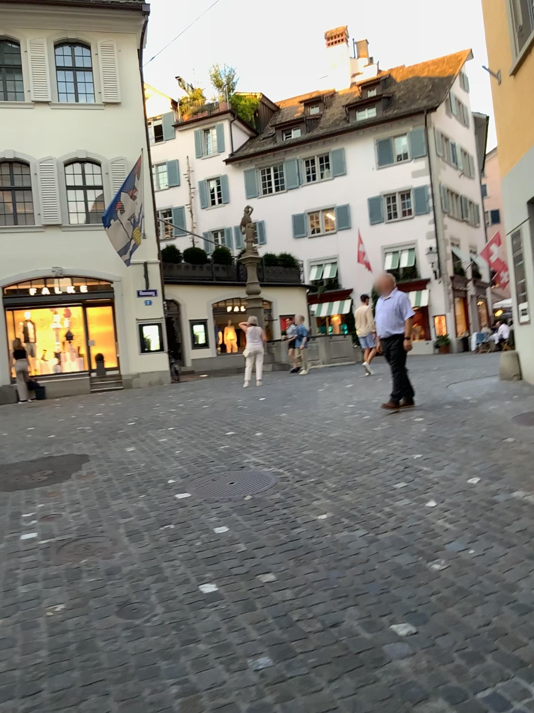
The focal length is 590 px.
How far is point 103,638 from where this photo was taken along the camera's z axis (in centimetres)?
253

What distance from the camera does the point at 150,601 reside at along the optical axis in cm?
282

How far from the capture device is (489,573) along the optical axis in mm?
2916

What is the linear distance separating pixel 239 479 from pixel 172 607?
2048 millimetres

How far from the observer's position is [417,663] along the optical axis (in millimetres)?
2271

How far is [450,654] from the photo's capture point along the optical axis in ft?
7.59

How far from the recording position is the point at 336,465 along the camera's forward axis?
4961mm

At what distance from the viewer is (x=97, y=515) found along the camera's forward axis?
412cm

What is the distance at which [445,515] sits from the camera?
3688 mm

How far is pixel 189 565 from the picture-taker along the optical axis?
10.5ft

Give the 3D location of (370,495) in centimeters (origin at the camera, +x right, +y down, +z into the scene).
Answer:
(73, 102, 414)

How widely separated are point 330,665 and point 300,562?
89 cm

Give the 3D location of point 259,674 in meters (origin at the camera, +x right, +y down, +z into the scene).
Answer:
(-0.03, 1.23, 2.25)

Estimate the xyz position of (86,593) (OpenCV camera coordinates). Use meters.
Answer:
(-0.89, 1.21, 2.94)
